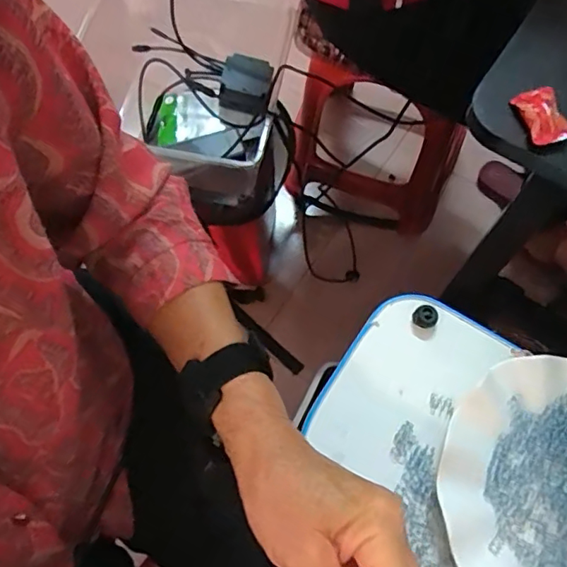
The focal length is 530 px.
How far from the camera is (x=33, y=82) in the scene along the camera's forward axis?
0.259 metres

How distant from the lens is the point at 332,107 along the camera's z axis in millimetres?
1343

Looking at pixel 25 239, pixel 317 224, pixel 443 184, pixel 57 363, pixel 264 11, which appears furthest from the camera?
pixel 317 224

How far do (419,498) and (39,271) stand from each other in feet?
0.927

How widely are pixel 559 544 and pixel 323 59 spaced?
75.4 cm

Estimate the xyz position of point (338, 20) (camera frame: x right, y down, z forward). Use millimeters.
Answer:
(78, -372, 750)

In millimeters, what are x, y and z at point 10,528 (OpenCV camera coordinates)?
(-184, 165, 360)

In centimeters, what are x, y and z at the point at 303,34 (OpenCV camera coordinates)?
(3.3, -40.0, 85.4)

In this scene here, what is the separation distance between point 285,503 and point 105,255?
212mm

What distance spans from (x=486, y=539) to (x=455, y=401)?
91 mm

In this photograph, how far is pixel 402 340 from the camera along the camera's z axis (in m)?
0.413

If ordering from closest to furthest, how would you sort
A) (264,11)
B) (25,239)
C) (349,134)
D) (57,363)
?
1. (25,239)
2. (57,363)
3. (264,11)
4. (349,134)

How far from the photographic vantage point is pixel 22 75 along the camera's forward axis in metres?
0.254

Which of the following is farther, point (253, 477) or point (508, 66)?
point (508, 66)

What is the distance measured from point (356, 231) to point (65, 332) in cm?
92.5

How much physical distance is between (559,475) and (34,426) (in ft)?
1.144

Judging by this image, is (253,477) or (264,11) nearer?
(253,477)

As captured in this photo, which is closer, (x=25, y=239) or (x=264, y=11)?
(x=25, y=239)

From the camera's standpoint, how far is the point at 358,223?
1193mm

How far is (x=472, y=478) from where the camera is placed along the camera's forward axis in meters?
0.360

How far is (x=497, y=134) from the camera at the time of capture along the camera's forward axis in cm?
36.5

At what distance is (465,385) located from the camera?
0.390m

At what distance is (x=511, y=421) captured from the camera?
0.376 meters
